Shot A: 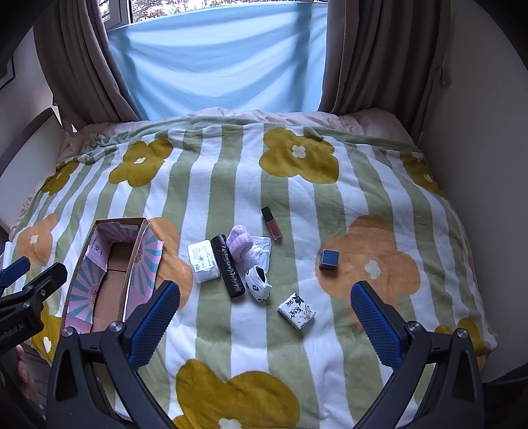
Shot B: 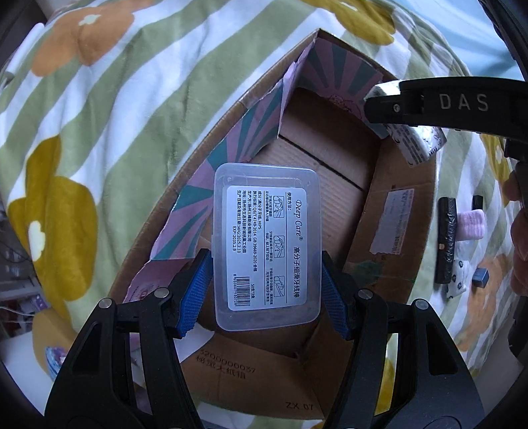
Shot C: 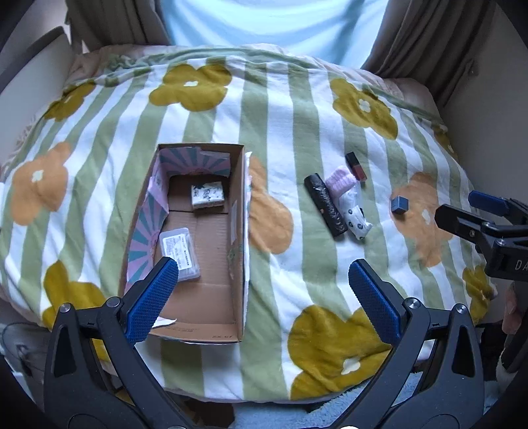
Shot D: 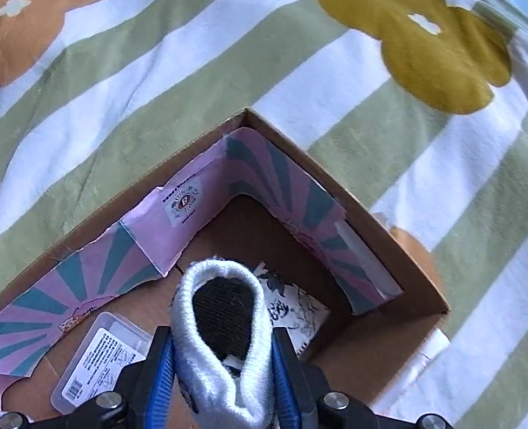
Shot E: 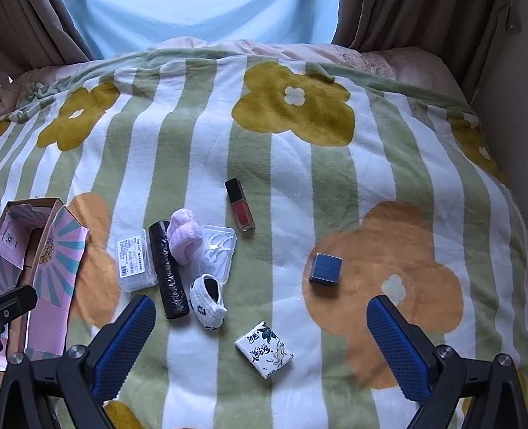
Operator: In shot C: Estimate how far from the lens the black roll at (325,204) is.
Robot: Approx. 427 millimeters.
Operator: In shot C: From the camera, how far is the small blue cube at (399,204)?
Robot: Approx. 443 millimeters.
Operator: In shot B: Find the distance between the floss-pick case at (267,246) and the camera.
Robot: Approx. 96 millimeters.
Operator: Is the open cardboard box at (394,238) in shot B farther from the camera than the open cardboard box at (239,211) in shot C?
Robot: No.
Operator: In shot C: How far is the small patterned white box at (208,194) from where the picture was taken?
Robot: Approx. 384 millimeters.
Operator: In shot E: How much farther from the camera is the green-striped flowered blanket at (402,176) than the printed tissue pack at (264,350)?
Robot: Approx. 86 millimeters.
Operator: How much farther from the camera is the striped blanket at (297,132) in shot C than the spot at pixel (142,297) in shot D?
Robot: 263 millimeters.
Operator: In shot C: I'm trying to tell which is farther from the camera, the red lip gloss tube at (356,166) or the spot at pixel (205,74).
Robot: The spot at pixel (205,74).
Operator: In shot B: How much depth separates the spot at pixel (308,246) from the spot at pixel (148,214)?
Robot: Approx. 91 millimeters.
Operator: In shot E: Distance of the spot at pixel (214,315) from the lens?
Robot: Approx. 292 millimeters.
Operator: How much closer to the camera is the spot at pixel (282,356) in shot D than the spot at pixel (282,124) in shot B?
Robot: 128 millimeters.
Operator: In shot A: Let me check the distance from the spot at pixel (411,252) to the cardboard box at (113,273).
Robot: Approx. 792 millimeters.
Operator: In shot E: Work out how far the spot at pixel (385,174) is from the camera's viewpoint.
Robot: Approx. 375 millimeters.
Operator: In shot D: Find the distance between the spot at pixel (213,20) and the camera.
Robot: Approx. 328 millimeters.
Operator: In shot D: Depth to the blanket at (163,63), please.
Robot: Approx. 313 millimeters.
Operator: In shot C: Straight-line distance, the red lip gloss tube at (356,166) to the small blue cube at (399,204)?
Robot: Approx. 154 millimeters.
